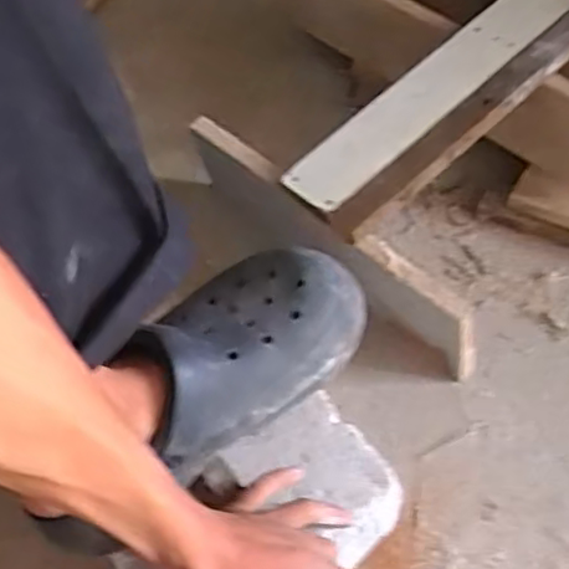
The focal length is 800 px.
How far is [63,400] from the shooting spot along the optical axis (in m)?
0.359

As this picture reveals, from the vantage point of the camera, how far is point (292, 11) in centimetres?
107.2

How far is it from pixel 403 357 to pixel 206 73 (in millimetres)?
682

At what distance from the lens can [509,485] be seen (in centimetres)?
67.7

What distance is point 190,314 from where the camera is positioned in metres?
0.568

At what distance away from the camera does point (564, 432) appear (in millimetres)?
714

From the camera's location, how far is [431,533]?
0.647 m

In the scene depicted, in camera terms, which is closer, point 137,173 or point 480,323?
point 137,173

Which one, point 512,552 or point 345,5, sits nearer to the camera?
point 512,552

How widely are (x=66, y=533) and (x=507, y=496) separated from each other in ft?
1.178

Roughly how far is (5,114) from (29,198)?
45 millimetres

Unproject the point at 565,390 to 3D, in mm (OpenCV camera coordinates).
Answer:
(262, 99, 744)

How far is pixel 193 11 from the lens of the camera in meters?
1.228

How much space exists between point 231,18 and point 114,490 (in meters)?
0.922

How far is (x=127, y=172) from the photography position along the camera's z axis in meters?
0.434

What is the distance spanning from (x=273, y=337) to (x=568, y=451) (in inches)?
12.52

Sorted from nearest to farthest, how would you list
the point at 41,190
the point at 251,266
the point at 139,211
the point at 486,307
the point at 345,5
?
the point at 41,190
the point at 139,211
the point at 251,266
the point at 486,307
the point at 345,5

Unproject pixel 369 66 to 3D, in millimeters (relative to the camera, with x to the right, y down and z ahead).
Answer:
(110, -282, 1033)

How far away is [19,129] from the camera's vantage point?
38.3cm

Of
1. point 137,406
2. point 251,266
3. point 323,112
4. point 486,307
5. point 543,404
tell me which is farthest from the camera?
point 323,112

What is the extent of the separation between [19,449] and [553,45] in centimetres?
68.5

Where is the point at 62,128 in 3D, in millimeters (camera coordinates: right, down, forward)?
(-110, -77, 398)
